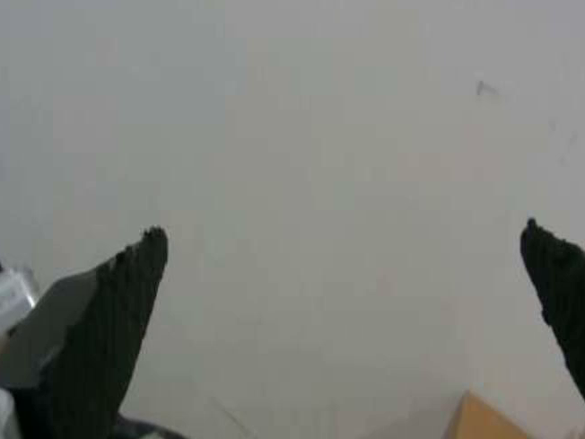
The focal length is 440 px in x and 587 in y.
the surface at (x=416, y=240) z distance from camera ... 52.7cm
direct distance the surface at (x=550, y=60)–the surface at (x=381, y=51) ... 17.8cm
far object the surface at (x=400, y=358) vs the surface at (x=550, y=60) ... the surface at (x=400, y=358)
nearer the camera, the surface at (x=415, y=302) or the surface at (x=205, y=171) ... the surface at (x=415, y=302)
the surface at (x=413, y=21) range from camera ... 49.4cm
the surface at (x=381, y=51) camera distance ... 51.6cm
direct distance the surface at (x=413, y=21)–the surface at (x=416, y=240) ... 19.0cm
